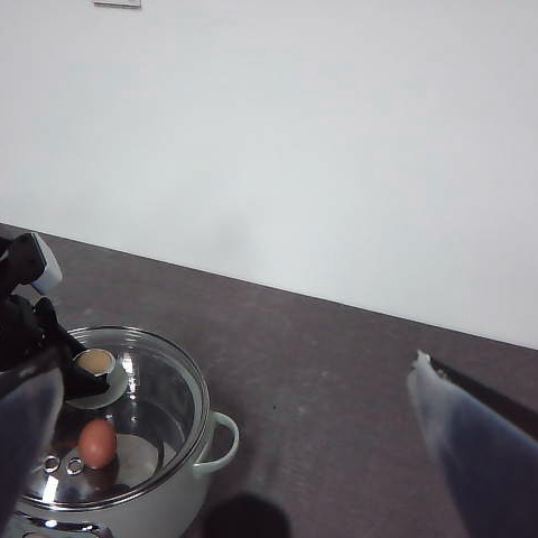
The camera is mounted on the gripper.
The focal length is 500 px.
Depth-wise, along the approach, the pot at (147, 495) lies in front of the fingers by 24 cm.
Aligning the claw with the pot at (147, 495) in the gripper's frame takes 8 cm left and 29 cm down.
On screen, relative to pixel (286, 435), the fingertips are higher.
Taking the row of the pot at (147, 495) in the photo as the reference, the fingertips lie above it.
